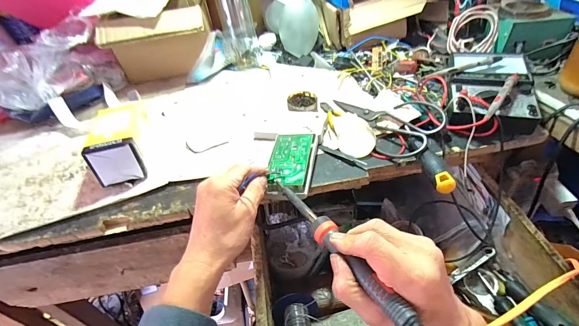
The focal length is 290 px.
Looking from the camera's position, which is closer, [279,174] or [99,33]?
[279,174]

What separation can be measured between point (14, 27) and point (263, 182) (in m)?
0.839

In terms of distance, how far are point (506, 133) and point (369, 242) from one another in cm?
30.4

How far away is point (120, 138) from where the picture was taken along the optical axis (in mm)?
406

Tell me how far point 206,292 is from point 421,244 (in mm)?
204

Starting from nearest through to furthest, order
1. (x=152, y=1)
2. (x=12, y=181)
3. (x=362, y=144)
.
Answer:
(x=362, y=144) < (x=12, y=181) < (x=152, y=1)

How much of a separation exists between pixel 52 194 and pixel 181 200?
212 mm

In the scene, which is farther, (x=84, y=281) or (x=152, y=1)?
(x=152, y=1)

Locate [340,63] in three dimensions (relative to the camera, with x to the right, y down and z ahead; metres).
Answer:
(0.103, -0.203, 0.596)

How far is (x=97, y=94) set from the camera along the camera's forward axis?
61.8 cm

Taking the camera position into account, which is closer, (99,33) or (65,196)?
(65,196)

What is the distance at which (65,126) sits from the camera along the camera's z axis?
57.3 centimetres

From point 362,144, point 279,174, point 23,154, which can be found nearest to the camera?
point 279,174

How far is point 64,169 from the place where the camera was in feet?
1.591

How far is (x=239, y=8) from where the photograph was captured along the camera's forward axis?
628 millimetres

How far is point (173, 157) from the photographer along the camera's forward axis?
0.464 metres

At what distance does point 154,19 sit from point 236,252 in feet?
1.658

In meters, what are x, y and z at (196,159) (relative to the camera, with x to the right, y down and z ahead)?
(-0.146, -0.005, 0.461)

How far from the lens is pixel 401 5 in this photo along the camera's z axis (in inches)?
23.85

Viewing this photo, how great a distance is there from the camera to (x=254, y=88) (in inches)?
24.08

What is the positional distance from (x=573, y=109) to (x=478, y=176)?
15.4 centimetres

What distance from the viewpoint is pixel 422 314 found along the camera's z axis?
0.227m

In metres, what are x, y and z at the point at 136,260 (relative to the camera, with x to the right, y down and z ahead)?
(-0.248, 0.158, 0.475)
